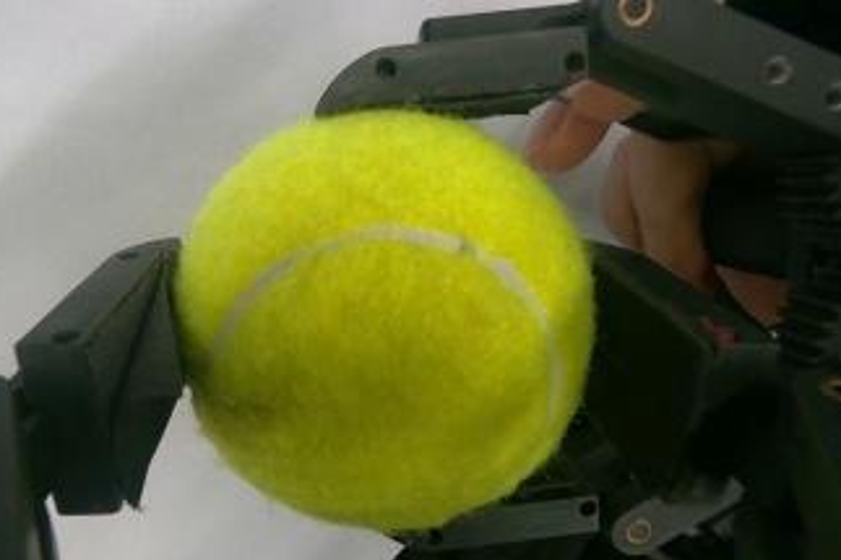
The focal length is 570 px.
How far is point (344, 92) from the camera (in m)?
0.090
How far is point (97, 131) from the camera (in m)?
0.155
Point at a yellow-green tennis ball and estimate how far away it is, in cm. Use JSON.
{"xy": [384, 300], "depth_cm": 7.9}
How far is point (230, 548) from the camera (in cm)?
19.8
